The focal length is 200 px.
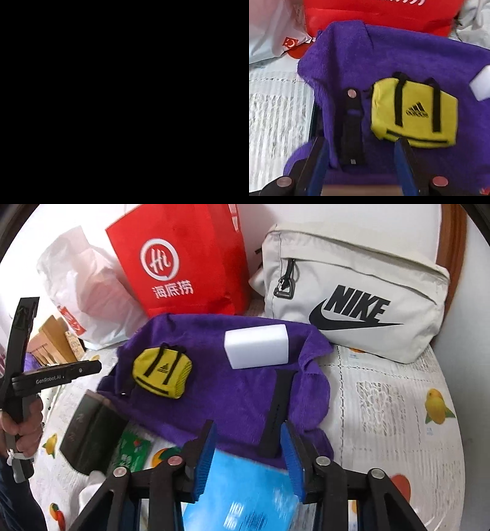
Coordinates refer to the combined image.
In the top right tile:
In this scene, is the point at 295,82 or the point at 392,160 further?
the point at 295,82

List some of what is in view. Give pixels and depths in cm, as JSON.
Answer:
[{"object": "purple towel", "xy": [431, 51], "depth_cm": 29.7}]

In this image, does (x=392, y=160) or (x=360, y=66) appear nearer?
(x=392, y=160)

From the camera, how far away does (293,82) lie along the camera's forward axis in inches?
9.80

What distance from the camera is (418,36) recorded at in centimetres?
28.3

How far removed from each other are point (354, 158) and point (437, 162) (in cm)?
9.5

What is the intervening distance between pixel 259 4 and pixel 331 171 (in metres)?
0.20

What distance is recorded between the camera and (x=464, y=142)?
0.24 meters

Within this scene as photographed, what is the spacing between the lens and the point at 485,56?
302 millimetres

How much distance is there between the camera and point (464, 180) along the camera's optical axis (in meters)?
0.21

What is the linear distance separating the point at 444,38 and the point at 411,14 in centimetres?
6.6

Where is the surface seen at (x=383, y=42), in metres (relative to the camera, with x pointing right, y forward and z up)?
(0.021, 0.283, 0.079)

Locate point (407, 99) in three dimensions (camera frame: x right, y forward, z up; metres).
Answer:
(0.045, 0.236, -0.002)

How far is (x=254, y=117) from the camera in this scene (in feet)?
0.70

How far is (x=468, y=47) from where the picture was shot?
0.967 feet

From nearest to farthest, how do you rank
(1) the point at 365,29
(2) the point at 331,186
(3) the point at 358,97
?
(2) the point at 331,186, (3) the point at 358,97, (1) the point at 365,29

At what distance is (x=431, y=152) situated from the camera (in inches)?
8.74

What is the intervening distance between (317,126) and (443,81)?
0.19 m
